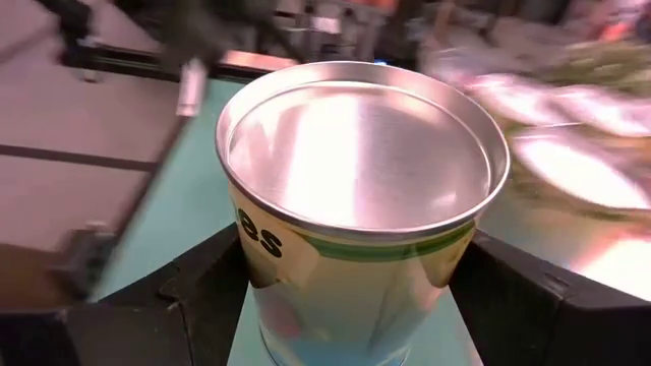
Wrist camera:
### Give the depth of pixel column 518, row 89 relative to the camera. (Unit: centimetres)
23.7 cm.

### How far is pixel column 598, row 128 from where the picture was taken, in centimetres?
21.2 cm.

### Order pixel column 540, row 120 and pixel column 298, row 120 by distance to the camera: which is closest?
Pixel column 298, row 120.

